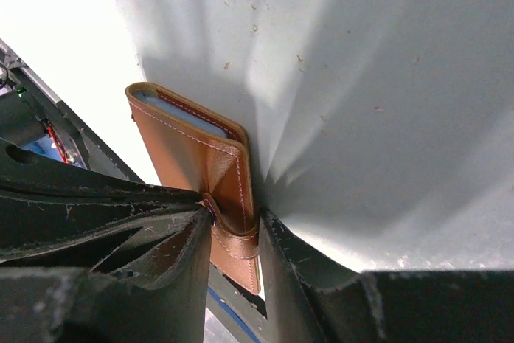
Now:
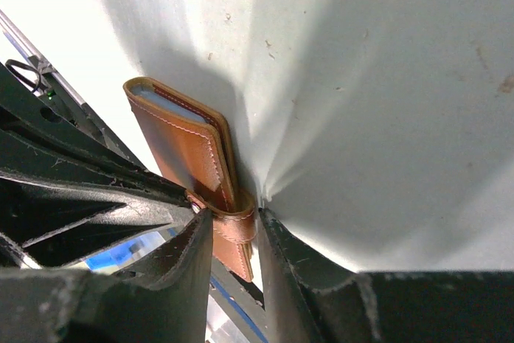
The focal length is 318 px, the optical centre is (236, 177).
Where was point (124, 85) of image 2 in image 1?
[126, 90]
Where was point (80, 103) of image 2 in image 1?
[55, 101]
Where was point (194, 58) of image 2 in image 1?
[207, 66]
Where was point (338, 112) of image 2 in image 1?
[373, 131]
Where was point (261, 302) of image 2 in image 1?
[256, 305]
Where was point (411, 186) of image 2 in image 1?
[445, 204]
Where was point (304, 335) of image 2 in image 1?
on the gripper
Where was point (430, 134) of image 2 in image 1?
[474, 158]
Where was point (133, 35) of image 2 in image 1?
[132, 37]
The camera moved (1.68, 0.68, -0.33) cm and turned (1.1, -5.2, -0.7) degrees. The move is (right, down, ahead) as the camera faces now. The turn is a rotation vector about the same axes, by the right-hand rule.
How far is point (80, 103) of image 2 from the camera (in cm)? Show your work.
In image 1: (55, 101)
Lens distortion: small
Without the rotation = (55, 101) rotated by (-1.1, 5.2, 0.7) degrees = (93, 109)
Shift in x = 93 − 80 = 13 px
Pixels from centre = 93 − 236 = -143 px
Depth = (focal length × move right − pixels from centre × move ahead) ÷ shift = (318 × 1.68 − (-143) × (-0.33)) ÷ 13 = (534.24 − 47.19) ÷ 13 = 487.05 ÷ 13 = 37.5 cm
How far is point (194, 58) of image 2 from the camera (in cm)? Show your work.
In image 1: (207, 66)
Lens distortion: small
Without the rotation = (207, 66) rotated by (-1.1, 5.2, 0.7) degrees = (237, 73)
Shift in x = 237 − 194 = 43 px
Pixels from centre = 237 − 236 = 1 px
Depth = (focal length × move right − pixels from centre × move ahead) ÷ shift = (318 × 1.68 − 1 × (-0.33)) ÷ 43 = (534.24 − (-0.33)) ÷ 43 = 534.57 ÷ 43 = 12.4 cm
